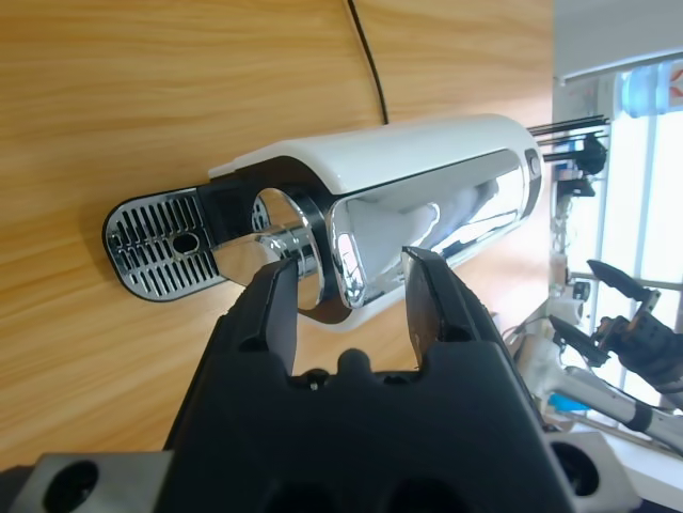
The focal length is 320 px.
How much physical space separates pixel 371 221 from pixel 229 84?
0.237 metres

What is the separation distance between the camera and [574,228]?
1992mm

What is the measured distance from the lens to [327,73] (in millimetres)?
350

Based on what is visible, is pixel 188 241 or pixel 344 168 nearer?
pixel 344 168

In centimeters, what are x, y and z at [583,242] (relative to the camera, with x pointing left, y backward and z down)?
(-148.8, -199.6, -22.2)

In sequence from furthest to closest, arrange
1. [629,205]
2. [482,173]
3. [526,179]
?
1. [629,205]
2. [526,179]
3. [482,173]

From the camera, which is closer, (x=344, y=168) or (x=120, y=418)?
(x=344, y=168)

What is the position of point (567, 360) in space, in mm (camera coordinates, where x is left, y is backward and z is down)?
(-396, -571, 151)

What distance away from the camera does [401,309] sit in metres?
0.502

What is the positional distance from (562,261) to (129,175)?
2.402m

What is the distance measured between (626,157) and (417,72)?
1.914m

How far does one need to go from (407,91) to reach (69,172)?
0.394m

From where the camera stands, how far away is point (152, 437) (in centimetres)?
29.2

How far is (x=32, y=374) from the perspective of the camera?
0.230 meters

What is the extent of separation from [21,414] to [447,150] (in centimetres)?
34.9

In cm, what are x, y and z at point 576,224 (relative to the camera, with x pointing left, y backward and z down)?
(-143.6, -198.2, -32.7)

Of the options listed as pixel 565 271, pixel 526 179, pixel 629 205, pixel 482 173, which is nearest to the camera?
pixel 482 173

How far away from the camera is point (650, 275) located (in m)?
1.820

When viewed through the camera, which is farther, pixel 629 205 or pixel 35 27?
pixel 629 205

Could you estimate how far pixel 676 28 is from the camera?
4.103 feet

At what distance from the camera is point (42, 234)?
0.222 meters

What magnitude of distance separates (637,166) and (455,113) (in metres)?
1.831

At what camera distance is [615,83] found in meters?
1.531
